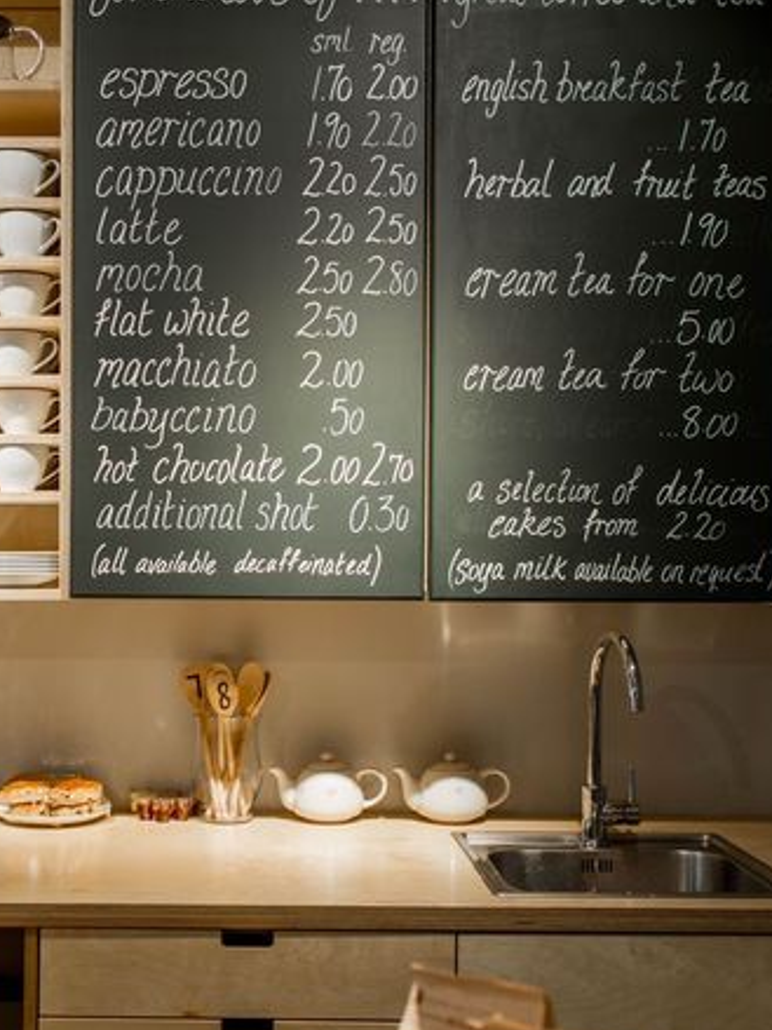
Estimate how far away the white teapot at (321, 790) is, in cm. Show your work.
Opposite edges: (275, 789), (389, 789)
Actual size across the view ≈ 22.0 cm
Size in pixels = 389 − 275 = 114 px
Focal length ≈ 1480 px
Depth = focal length × actual size ÷ size in pixels = 1480 × 22.0 ÷ 114 = 285.6 cm
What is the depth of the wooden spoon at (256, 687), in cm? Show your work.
Opposite edges: (255, 661), (252, 720)
Actual size across the view ≈ 11.5 cm
Size in pixels = √((255 − 252)² + (720 − 661)²) = 59 px
Depth = focal length × actual size ÷ size in pixels = 1480 × 11.5 ÷ 59 = 288.5 cm
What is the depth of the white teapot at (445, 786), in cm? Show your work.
Opposite edges: (402, 802), (509, 777)
Actual size across the view ≈ 21.3 cm
Size in pixels = √((509 − 402)² + (802 − 777)²) = 110 px
Depth = focal length × actual size ÷ size in pixels = 1480 × 21.3 ÷ 110 = 286.6 cm
